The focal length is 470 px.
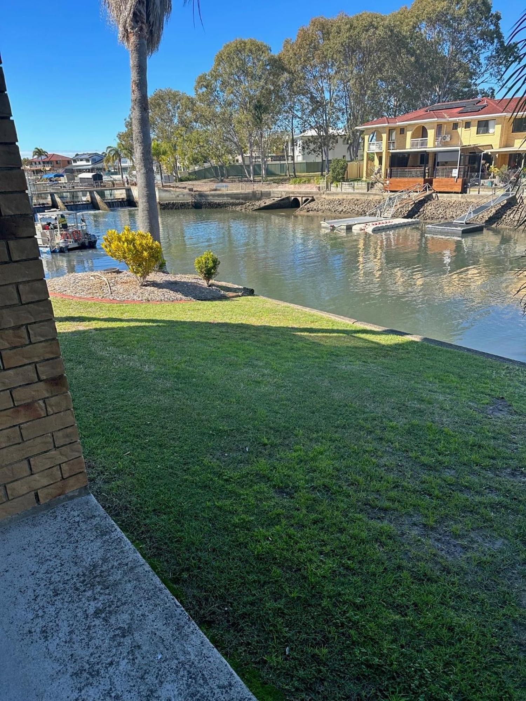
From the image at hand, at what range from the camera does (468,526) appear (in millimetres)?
3166

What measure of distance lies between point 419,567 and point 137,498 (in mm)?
1871

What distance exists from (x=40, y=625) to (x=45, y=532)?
1.93 ft

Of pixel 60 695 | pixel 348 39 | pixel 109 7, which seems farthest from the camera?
pixel 348 39

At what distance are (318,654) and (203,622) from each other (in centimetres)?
58

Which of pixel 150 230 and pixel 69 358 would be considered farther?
pixel 150 230

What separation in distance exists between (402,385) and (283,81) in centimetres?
5713

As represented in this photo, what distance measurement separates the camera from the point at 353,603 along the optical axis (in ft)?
8.12

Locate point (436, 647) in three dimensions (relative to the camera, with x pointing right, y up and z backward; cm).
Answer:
(83, -143, -225)

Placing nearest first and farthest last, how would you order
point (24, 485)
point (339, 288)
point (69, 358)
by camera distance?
point (24, 485) → point (69, 358) → point (339, 288)

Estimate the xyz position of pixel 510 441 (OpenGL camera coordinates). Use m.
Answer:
(2.38, -0.88, -4.50)

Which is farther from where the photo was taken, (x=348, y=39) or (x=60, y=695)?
(x=348, y=39)

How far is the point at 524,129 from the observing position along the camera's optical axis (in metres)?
34.6

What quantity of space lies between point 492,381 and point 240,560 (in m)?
5.04

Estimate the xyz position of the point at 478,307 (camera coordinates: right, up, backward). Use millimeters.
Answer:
(6896, 1388, -15031)

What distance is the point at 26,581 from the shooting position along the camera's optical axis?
7.25 ft

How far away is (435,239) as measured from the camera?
2841 centimetres

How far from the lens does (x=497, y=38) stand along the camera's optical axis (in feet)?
163

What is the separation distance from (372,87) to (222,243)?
34046 mm

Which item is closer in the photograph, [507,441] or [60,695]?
[60,695]

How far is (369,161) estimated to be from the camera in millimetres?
49219

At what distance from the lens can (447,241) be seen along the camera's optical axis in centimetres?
2767

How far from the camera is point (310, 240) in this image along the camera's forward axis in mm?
29578
